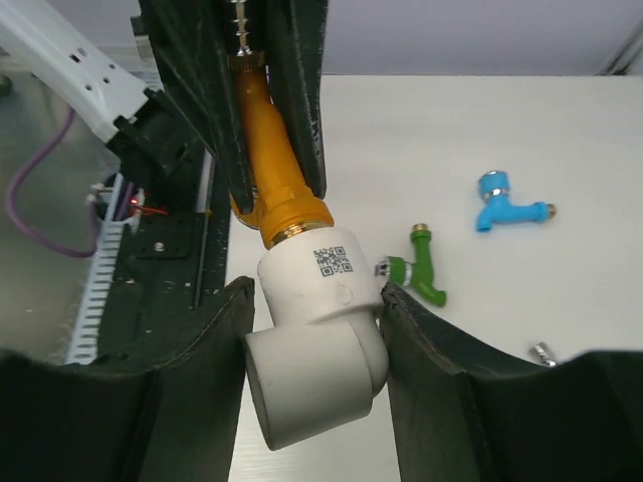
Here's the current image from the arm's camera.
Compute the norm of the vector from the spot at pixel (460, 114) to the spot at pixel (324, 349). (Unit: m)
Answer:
Approximately 0.599 m.
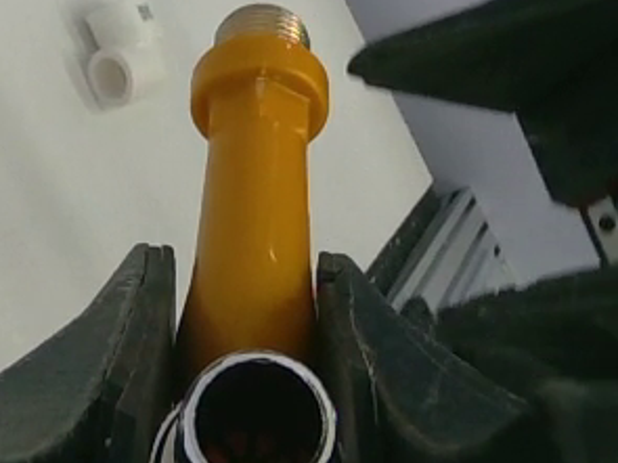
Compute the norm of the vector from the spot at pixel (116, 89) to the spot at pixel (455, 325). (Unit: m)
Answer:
Approximately 0.313 m.
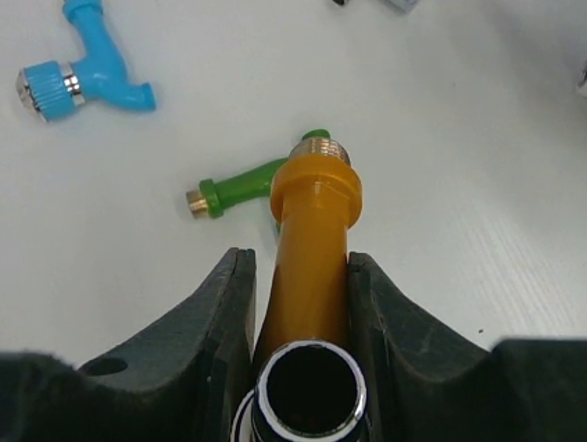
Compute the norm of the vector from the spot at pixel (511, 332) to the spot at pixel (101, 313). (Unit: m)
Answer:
Approximately 0.273 m.
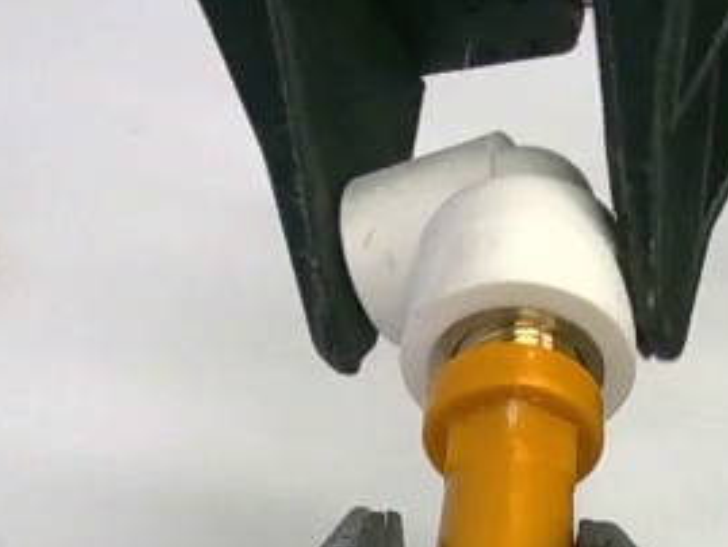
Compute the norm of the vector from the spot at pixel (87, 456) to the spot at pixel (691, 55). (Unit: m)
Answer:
Approximately 0.415 m.
